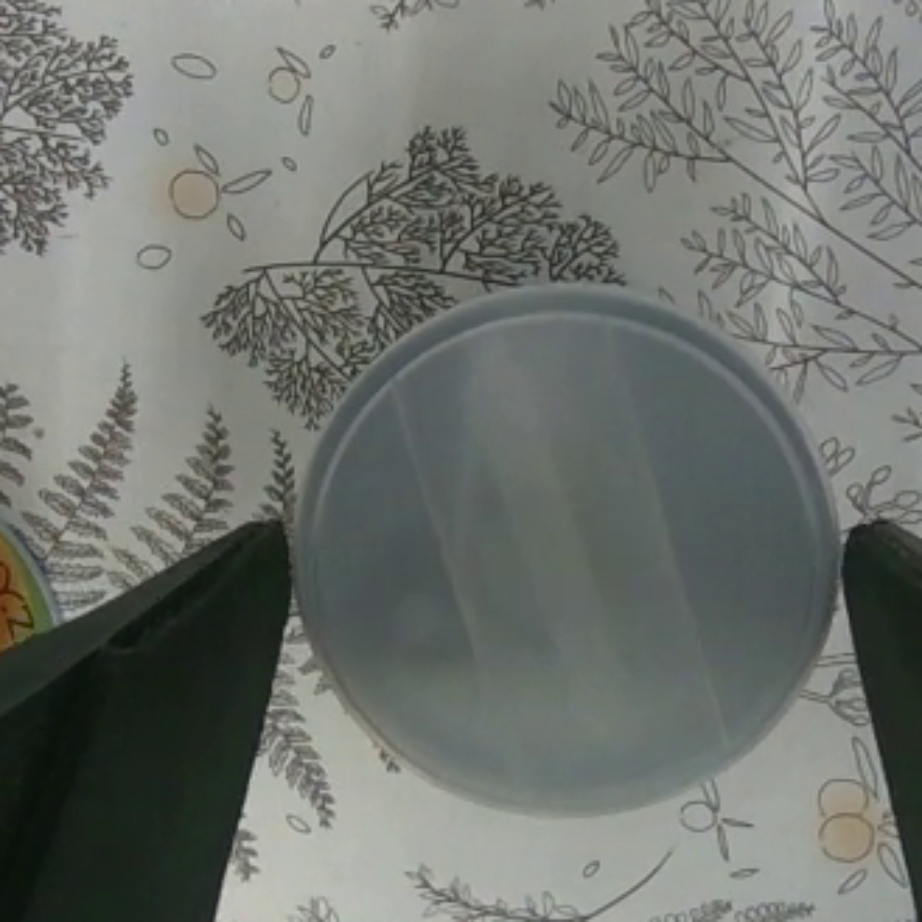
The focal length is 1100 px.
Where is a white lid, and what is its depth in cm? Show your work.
Location: (567, 525)
Edge pixels: (298, 549), (836, 549)
Apparent size = 836 - 298 = 538 px
Real size ≈ 6.7 cm
Depth = focal length · real size / apparent size = 1100 · 6.7 / 538 = 13.7 cm
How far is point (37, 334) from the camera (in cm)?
20.3
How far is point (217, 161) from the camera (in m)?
0.198
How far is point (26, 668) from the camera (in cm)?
9.4
